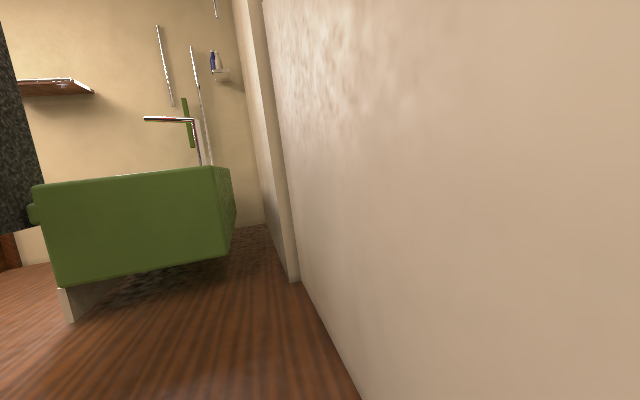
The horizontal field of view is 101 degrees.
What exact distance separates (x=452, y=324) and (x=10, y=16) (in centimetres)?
356.7

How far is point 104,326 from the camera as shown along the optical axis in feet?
3.67

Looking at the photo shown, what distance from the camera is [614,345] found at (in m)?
0.15

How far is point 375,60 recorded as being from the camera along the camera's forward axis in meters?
0.34

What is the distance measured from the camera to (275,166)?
4.027 ft

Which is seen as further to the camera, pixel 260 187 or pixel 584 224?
pixel 260 187

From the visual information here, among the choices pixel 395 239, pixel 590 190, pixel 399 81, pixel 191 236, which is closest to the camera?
pixel 590 190

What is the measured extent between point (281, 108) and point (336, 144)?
2.120ft

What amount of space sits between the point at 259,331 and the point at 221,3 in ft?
9.48

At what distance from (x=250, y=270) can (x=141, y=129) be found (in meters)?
1.86

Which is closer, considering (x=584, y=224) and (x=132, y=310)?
(x=584, y=224)

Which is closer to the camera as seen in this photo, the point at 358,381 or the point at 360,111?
the point at 360,111

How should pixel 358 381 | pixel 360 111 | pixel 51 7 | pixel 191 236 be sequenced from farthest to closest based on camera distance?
pixel 51 7, pixel 191 236, pixel 358 381, pixel 360 111

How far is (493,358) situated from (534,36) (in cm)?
24.6

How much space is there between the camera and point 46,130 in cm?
224.9

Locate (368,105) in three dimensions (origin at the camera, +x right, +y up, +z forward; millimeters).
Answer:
(68, 133, 372)

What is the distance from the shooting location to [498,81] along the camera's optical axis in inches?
7.31

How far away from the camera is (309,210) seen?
868 millimetres

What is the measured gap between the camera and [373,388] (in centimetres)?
54.0

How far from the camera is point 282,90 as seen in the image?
3.264 ft

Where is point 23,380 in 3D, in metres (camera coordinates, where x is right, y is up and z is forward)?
(-0.949, -0.578, 0.847)

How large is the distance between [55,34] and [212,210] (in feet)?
7.93

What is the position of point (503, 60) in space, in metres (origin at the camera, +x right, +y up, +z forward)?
(0.125, 0.095, 0.180)
